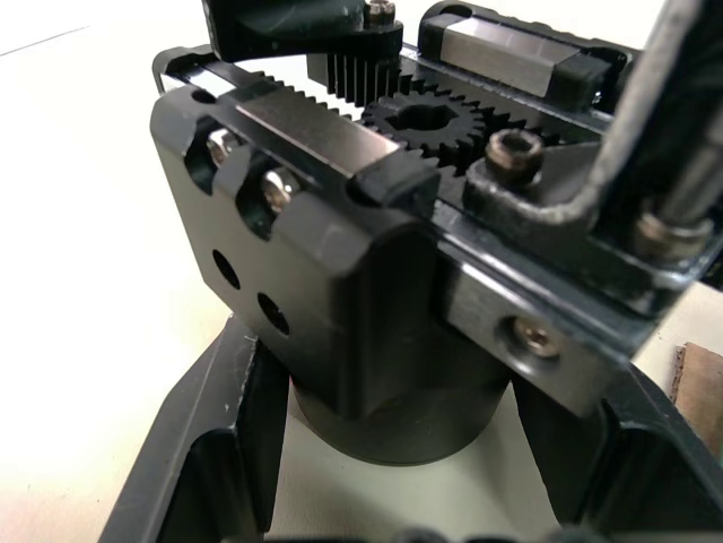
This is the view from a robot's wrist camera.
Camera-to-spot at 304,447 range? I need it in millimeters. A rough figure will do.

approx. 89 millimetres

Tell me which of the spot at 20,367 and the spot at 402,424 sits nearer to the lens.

the spot at 402,424

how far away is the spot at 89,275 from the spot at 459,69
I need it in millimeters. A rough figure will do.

approx. 107 millimetres

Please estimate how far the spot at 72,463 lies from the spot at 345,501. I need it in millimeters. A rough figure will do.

approx. 54 millimetres

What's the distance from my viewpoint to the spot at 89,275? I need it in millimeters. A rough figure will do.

approx. 119 millimetres

